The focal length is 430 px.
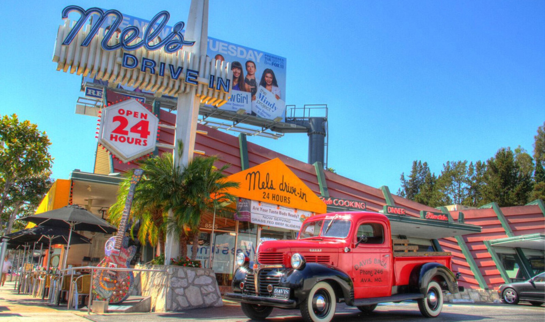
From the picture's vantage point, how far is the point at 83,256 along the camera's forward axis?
58.6 ft

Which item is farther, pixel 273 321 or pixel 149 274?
pixel 149 274

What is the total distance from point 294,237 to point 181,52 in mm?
7636

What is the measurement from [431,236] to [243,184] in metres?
14.1

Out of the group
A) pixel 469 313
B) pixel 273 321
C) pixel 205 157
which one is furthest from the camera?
pixel 205 157

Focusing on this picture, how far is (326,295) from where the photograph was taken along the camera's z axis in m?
7.19

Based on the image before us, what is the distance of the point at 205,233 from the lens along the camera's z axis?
1472 centimetres

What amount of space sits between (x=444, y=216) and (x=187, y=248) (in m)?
12.7

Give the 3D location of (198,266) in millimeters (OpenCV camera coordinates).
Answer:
(-1905, 2738, 11023)

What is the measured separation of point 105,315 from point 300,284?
4118 millimetres

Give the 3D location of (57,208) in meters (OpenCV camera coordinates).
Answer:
(-6.59, 1.45, 13.01)

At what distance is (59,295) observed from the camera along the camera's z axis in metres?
10.7

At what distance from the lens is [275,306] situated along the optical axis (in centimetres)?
681

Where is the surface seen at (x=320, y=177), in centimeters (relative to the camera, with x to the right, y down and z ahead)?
(232, 78, 2056)

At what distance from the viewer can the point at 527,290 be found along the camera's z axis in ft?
54.0

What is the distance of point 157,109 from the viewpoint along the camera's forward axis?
1620 centimetres

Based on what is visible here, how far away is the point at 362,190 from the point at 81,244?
13307 millimetres

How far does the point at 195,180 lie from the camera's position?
35.9 feet

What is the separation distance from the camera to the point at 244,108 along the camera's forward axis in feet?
98.3

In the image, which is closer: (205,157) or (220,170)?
(220,170)

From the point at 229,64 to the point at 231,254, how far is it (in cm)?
644

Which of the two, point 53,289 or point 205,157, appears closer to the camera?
point 53,289

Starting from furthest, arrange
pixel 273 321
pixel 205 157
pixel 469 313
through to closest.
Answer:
1. pixel 205 157
2. pixel 469 313
3. pixel 273 321
